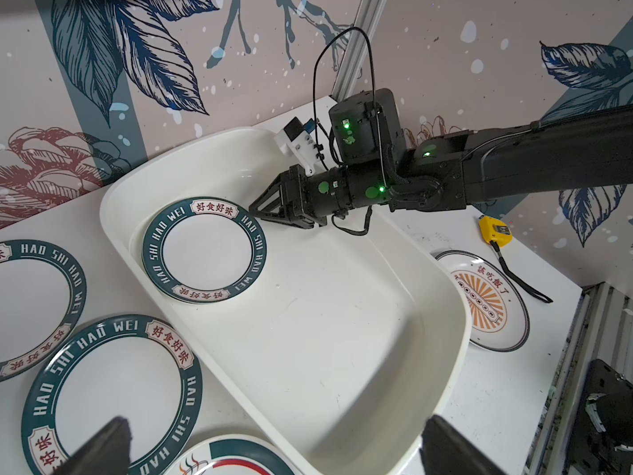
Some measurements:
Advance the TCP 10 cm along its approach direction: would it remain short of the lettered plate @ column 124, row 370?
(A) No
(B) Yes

(B) Yes

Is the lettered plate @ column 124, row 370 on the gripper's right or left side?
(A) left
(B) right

(A) left

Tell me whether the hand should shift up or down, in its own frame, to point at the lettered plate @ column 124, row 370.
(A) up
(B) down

(B) down

